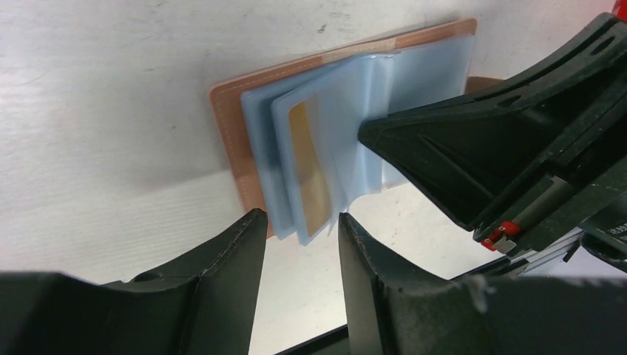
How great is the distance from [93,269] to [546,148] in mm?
221

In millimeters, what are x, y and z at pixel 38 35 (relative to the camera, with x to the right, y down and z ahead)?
(-92, -49, 106)

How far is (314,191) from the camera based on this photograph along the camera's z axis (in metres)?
0.177

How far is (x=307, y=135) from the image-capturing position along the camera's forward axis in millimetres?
158

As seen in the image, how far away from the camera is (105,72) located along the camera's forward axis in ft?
0.397

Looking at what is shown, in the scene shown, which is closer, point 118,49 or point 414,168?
point 118,49

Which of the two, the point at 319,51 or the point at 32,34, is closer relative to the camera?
the point at 32,34

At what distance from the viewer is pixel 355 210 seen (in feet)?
0.797

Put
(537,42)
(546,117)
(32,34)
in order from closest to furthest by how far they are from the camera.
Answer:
(32,34) → (546,117) → (537,42)

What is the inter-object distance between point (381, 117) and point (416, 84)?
0.028m

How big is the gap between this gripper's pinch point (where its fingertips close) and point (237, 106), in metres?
0.061

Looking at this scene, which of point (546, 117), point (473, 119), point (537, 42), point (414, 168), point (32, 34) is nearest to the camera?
point (32, 34)

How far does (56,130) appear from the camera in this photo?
12.4 centimetres

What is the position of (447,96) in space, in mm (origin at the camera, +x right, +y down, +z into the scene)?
(85, -53, 200)

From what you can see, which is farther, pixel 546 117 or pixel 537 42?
pixel 537 42

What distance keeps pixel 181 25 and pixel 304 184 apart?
0.298 feet

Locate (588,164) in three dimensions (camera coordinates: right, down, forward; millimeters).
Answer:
(112, -7, 128)

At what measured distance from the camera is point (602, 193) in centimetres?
11.8

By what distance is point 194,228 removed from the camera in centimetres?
18.1

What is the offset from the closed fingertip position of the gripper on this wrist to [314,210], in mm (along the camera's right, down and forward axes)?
(7, 0, 35)

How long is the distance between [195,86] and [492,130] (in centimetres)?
13.7

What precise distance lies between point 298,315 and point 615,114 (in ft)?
0.843

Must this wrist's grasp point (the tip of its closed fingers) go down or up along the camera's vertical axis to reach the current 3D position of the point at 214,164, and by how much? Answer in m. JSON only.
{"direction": "up", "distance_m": 0.026}

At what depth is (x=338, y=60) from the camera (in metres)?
0.165

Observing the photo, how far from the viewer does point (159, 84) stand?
13.2cm

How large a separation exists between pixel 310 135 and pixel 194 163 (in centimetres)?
6.0

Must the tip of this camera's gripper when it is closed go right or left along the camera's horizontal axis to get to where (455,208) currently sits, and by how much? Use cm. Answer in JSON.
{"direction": "right", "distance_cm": 8.2}
